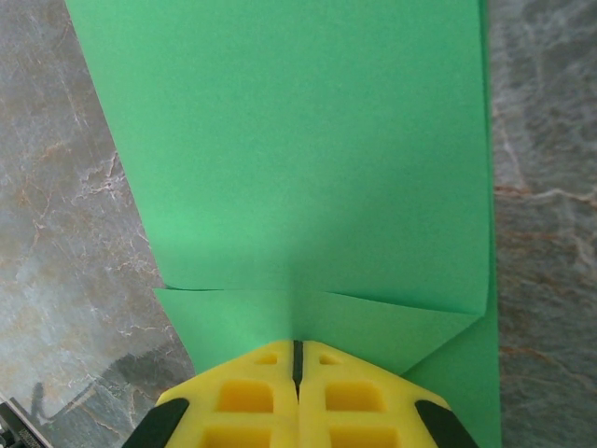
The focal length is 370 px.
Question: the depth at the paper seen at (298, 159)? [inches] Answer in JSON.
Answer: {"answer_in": 3.0}

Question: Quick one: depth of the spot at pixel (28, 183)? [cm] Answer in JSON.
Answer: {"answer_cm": 17.0}

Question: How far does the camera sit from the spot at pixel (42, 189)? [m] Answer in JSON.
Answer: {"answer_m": 0.163}

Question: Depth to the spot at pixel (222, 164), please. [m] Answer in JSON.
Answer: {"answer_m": 0.090}

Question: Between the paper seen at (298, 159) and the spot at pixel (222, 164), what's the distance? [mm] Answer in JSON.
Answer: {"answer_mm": 23}

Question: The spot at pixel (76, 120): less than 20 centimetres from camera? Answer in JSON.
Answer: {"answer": true}

